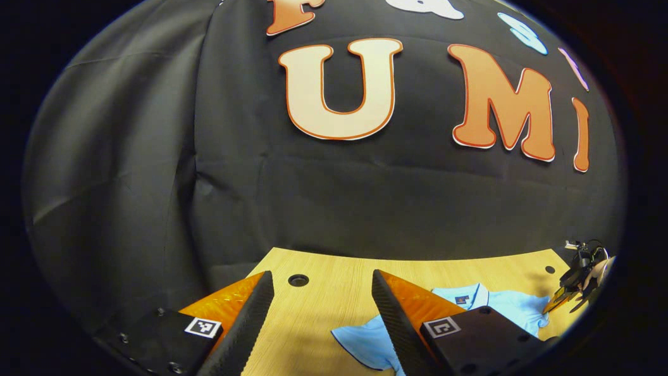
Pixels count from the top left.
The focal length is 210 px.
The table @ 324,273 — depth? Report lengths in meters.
0.521m.
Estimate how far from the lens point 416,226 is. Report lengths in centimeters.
48.3cm.
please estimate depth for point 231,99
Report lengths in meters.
0.474m.
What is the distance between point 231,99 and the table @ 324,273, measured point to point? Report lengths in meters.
0.622m.
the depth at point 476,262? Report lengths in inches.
17.8in.
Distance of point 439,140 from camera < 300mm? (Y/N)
N.
